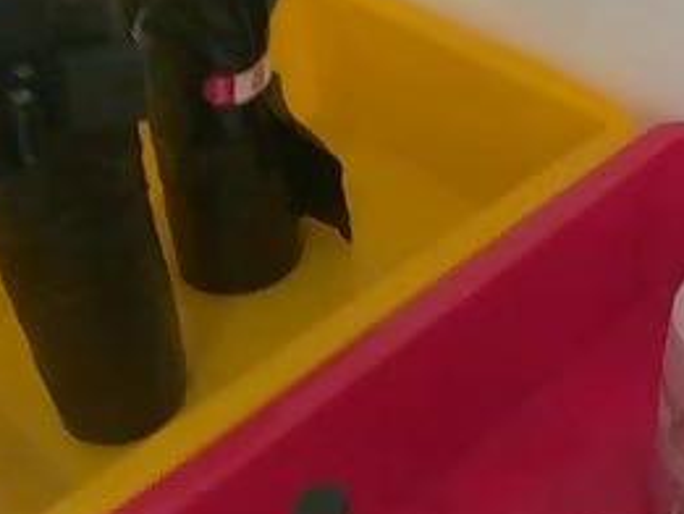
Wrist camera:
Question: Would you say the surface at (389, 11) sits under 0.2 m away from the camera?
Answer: nope

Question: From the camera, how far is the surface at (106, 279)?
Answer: approx. 0.292 m

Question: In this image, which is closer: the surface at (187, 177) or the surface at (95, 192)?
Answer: the surface at (95, 192)

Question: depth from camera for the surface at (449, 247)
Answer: approx. 0.294 m

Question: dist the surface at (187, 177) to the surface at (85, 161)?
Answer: approx. 0.086 m

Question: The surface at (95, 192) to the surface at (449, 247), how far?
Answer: approx. 0.095 m

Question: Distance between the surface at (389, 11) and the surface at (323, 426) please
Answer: approx. 0.199 m

